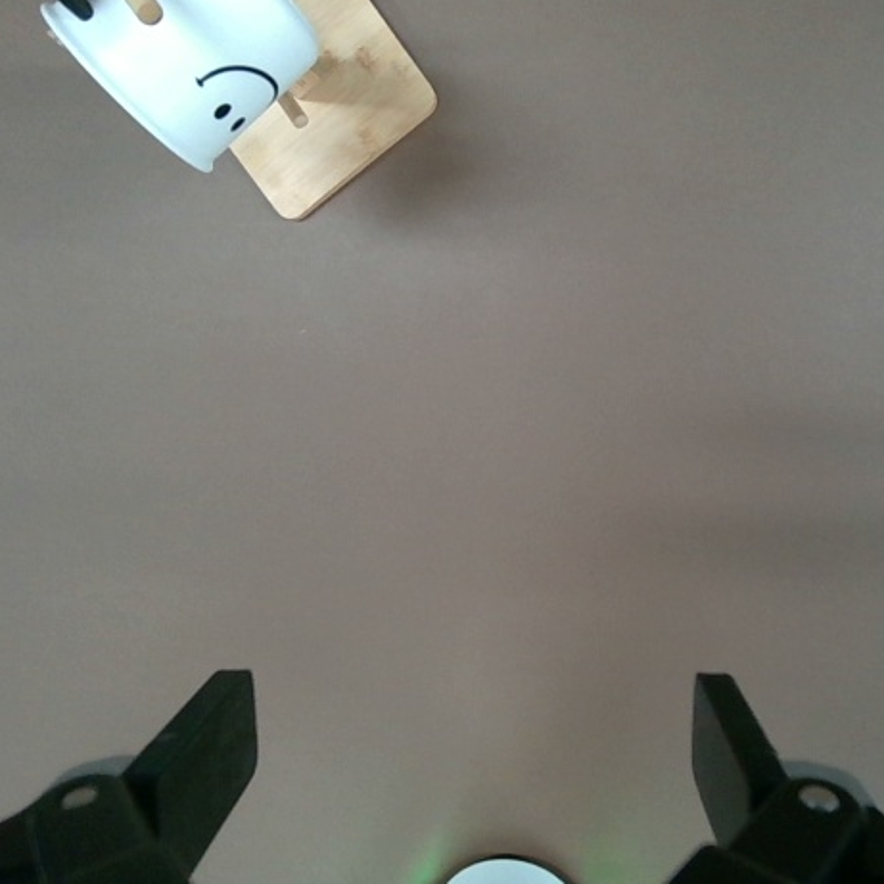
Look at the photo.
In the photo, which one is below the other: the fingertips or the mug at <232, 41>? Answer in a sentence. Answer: The fingertips appear below the mug at <232, 41> in the photo.
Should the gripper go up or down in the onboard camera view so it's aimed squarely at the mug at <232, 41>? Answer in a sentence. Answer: Head up to aim at the mug at <232, 41>.
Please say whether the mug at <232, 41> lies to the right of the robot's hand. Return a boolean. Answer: false
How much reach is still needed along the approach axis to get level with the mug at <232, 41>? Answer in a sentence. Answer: I'd say 18.6 cm.
